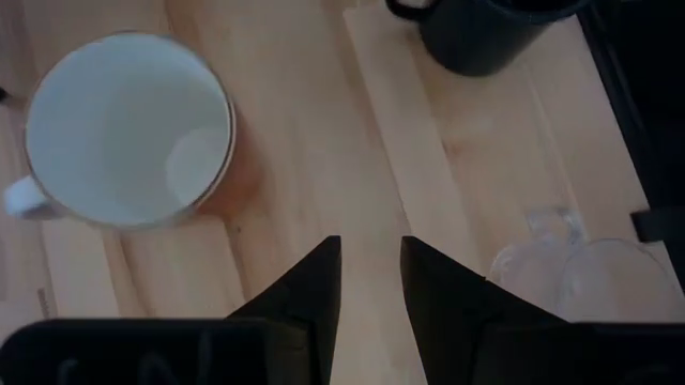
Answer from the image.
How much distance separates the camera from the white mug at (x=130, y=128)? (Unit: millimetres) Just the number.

164

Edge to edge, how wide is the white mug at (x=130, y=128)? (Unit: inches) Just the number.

3.6

